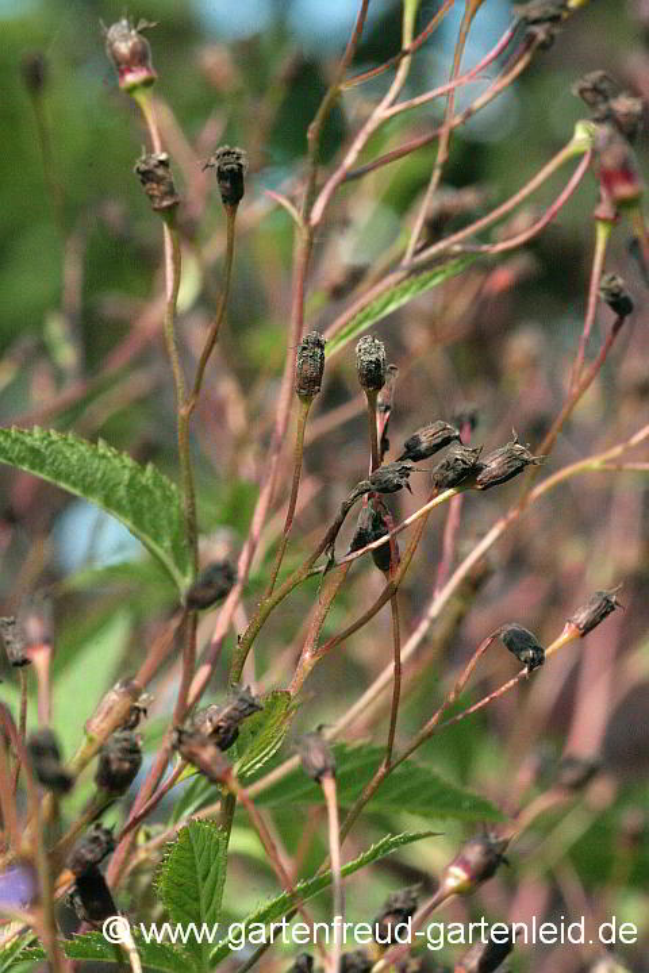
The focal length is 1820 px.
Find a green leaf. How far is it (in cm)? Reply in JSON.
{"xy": [388, 795], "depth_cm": 25.5}
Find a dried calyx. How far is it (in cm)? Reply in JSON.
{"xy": [130, 54], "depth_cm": 25.3}
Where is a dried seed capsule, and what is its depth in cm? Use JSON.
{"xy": [506, 464], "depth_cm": 22.7}
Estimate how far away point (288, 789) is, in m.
0.252
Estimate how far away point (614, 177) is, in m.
0.238
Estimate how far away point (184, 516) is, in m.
0.236
